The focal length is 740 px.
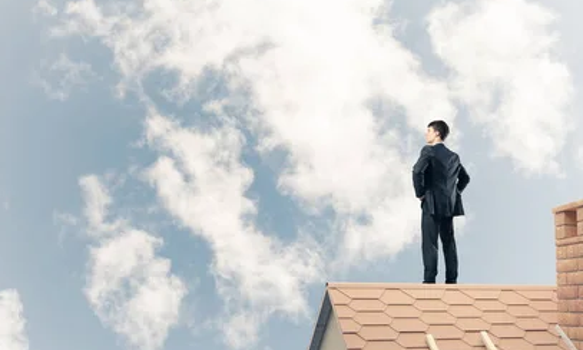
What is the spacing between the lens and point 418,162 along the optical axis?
1239 cm

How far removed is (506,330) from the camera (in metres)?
10.1

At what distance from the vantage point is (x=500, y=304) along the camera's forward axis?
10.6 meters

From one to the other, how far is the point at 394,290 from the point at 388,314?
1.87 feet

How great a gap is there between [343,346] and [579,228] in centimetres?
367

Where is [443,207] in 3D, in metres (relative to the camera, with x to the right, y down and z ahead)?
(2.48, 0.52, 12.32)

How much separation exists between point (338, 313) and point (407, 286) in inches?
55.0

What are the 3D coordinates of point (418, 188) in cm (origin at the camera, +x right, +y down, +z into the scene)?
(209, 22, 1232)

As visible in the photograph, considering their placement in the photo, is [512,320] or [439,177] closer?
[512,320]

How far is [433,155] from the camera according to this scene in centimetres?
1236

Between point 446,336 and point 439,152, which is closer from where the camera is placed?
point 446,336

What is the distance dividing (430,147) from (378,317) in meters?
3.85

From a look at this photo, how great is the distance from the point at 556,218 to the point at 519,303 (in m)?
1.31

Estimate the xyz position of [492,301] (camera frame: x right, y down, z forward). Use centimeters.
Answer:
(279, 176, 1057)

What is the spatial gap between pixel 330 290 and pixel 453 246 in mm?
3476

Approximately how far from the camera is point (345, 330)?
30.1 feet

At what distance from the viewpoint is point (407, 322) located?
9.67m

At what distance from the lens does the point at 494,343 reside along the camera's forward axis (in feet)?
32.1

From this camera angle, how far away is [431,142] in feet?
41.0

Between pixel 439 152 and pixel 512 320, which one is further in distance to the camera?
pixel 439 152

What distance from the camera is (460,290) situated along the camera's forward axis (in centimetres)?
1063
